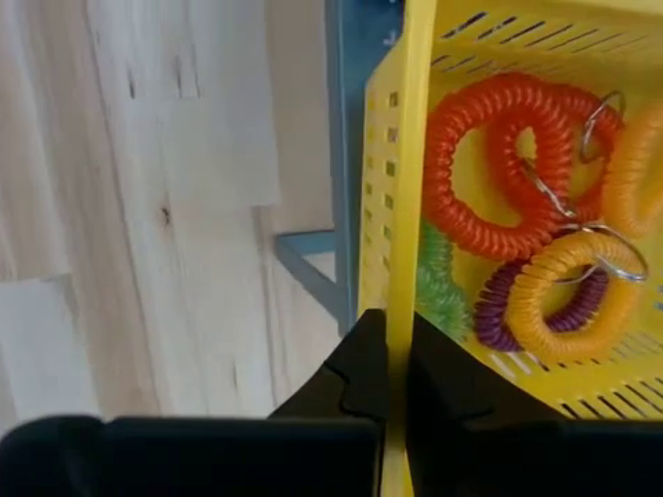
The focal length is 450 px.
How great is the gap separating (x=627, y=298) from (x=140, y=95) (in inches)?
10.60

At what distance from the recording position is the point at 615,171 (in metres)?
0.163

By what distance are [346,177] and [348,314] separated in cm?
5.0

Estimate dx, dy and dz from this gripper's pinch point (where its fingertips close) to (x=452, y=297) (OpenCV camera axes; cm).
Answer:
(3.1, -0.1, 5.5)

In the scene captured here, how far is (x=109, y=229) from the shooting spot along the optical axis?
27.4cm

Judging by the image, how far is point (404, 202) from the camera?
0.082m

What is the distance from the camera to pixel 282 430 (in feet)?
0.116

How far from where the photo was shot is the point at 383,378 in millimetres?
70

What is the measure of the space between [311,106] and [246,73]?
0.046m

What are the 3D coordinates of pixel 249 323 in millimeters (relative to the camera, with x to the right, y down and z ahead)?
(-57, 52, 312)

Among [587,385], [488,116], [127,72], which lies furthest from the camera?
[127,72]

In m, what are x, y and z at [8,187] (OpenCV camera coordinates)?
(-0.180, -0.034, 0.253)

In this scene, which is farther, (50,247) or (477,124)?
(50,247)

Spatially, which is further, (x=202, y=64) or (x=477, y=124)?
(x=202, y=64)

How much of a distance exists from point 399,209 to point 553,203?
4.06 inches

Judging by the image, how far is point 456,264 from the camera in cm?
17.1

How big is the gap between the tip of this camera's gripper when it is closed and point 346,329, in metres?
0.062

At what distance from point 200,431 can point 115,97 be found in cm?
27.2

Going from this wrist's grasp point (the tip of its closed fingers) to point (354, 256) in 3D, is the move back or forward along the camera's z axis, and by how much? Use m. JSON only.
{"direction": "forward", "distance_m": 0.048}

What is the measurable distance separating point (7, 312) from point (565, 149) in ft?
0.988

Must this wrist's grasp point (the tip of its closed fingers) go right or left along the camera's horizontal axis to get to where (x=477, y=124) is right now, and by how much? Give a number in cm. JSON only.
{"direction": "right", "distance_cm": 3.4}

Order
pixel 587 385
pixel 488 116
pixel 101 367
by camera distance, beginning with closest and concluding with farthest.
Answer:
pixel 488 116 → pixel 587 385 → pixel 101 367

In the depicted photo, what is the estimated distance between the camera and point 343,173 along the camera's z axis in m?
0.154

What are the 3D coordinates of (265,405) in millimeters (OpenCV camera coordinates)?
(-48, 115, 328)

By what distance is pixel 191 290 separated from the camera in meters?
0.296

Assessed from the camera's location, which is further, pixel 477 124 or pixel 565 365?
pixel 565 365

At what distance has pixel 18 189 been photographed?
0.255 m
